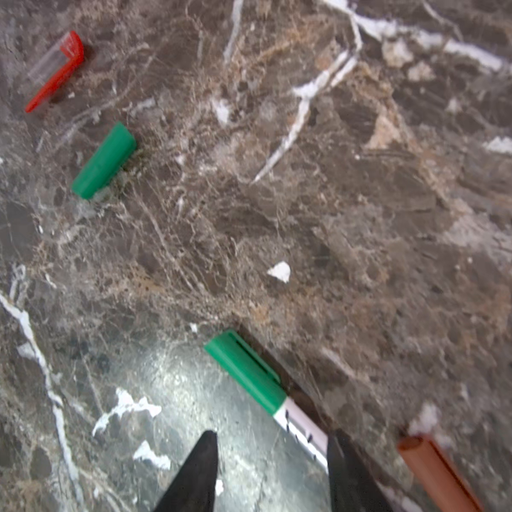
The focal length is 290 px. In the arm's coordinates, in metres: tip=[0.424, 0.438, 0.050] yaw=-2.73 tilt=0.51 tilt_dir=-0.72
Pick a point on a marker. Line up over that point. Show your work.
Marker: at (228, 349)
Spot straight below the gripper: (287, 371)
Offset right in the picture ≈ -0.025 m
Offset up in the picture ≈ 0.011 m
Picture right, in the arm's axes = (cos(yaw), sin(yaw)) = (cos(-2.73), sin(-2.73)) = (-0.916, -0.400)
Picture up, in the arm's axes = (-sin(yaw), cos(yaw)) = (0.400, -0.916)
Move = offset right × picture right + offset up × picture up = -0.025 × (-0.916, -0.400) + 0.011 × (0.400, -0.916) = (0.027, 0.000) m
Target = tip + move = (0.424, 0.438) + (0.027, 0.000) = (0.451, 0.438) m
Length of the move = √(0.027² + 0.000²) = 0.027 m
Lined up to begin with (within 0.02 m)? 0.027 ≥ 0.02, so no
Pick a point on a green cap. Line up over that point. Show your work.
Green cap: at (117, 146)
Spot straight below the gripper: (287, 371)
Offset right in the picture ≈ -0.086 m
Offset up in the picture ≈ 0.103 m
Picture right, in the arm's axes = (cos(yaw), sin(yaw)) = (cos(-2.73), sin(-2.73)) = (-0.916, -0.400)
Picture up, in the arm's axes = (-sin(yaw), cos(yaw)) = (0.400, -0.916)
Move = offset right × picture right + offset up × picture up = -0.086 × (-0.916, -0.400) + 0.103 × (0.400, -0.916) = (0.120, -0.060) m
Target = tip + move = (0.424, 0.438) + (0.120, -0.060) = (0.544, 0.378) m
Length of the move = √(0.120² + (-0.060)²) = 0.134 m
Lined up to begin with (within 0.02 m)? 0.134 ≥ 0.02, so no
